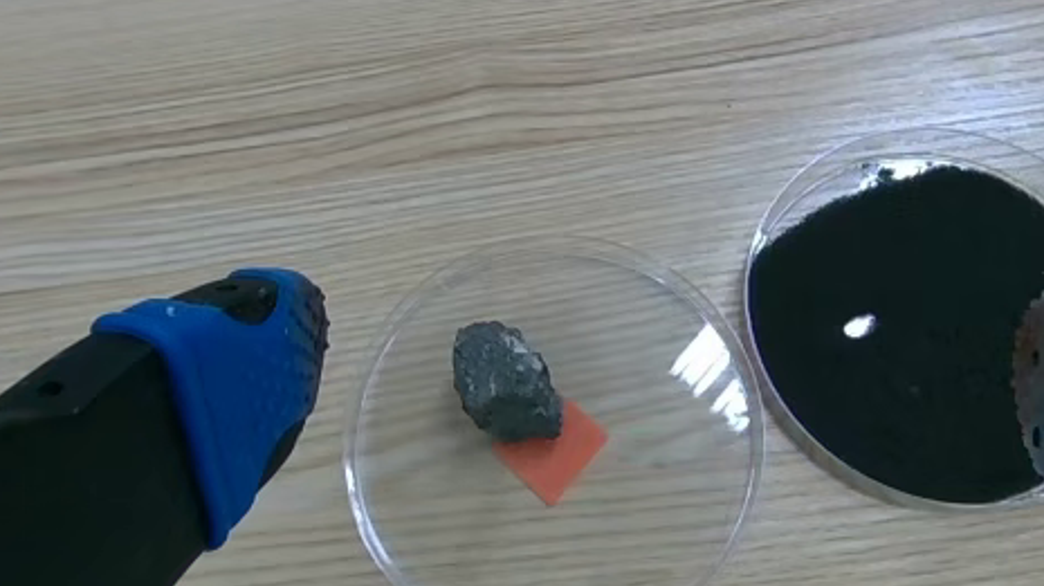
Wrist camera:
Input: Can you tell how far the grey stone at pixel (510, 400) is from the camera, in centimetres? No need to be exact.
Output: Maybe 19 cm.
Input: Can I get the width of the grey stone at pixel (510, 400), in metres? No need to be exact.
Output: Somewhere near 0.02 m.
